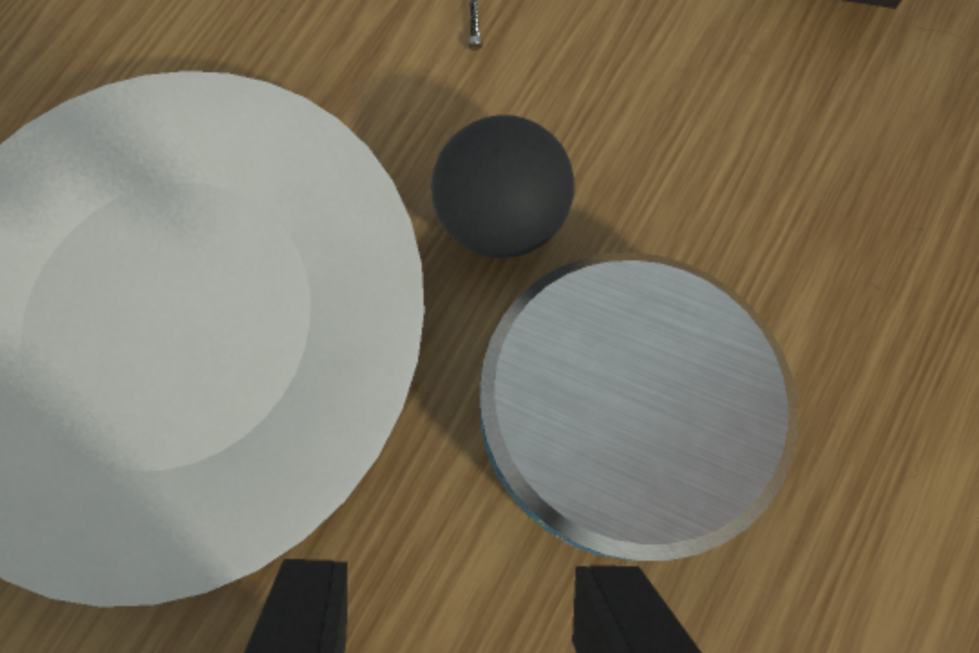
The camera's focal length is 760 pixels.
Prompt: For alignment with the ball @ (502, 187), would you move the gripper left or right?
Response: right

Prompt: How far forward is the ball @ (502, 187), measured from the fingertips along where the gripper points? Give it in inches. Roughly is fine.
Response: 5 in

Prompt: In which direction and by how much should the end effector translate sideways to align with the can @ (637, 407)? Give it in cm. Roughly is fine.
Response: right: 6 cm

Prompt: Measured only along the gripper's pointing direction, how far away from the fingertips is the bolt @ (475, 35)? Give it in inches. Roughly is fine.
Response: 7 in

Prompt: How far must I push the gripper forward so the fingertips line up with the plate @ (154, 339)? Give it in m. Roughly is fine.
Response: 0.15 m

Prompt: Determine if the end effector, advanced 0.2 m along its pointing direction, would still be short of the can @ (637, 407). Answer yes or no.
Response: no

